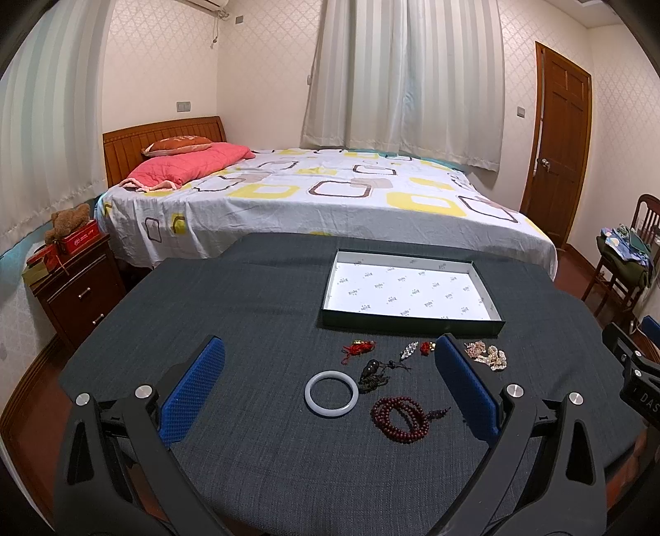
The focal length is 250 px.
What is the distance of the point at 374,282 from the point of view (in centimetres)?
51.8

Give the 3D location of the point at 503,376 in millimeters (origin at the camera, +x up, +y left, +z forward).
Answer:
(-175, -274, 305)

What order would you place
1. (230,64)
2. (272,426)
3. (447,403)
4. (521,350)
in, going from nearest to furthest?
(272,426) → (447,403) → (521,350) → (230,64)

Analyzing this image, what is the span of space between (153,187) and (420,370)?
1287mm

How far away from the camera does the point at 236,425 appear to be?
25.4 centimetres

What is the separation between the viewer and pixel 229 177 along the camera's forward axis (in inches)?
43.61

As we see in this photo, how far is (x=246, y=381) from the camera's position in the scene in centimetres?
31.3

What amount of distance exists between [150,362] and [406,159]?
1928 millimetres

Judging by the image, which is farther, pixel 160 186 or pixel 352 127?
pixel 352 127

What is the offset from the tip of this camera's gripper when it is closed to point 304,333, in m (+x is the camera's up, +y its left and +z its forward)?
(-0.073, 0.042, 0.268)

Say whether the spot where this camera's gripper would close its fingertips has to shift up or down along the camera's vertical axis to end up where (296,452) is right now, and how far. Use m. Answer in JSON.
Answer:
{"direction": "down", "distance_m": 0.178}

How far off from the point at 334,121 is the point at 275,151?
560 millimetres

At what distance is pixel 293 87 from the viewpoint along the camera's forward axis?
1750 mm

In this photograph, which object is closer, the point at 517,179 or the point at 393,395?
the point at 393,395

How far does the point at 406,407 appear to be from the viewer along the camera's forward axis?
0.279 metres

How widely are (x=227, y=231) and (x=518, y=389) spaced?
86.5 cm

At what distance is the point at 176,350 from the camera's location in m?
0.342

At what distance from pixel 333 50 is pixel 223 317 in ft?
6.848

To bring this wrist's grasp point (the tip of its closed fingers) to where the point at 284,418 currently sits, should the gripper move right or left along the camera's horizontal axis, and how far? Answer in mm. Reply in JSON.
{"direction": "left", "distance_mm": 56}

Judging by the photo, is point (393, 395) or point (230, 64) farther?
point (230, 64)

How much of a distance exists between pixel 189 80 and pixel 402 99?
5.694 ft

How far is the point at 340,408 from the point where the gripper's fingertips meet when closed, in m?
0.206

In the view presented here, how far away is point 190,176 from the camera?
3.588 feet

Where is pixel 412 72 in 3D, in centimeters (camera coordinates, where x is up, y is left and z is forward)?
(150.1, -63.9, 147.5)

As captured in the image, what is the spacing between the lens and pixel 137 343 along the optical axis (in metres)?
0.339

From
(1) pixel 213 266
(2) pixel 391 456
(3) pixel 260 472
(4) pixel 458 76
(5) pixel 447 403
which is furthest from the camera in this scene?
(4) pixel 458 76

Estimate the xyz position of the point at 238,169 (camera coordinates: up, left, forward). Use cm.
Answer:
(54.4, 51.5, 129.2)
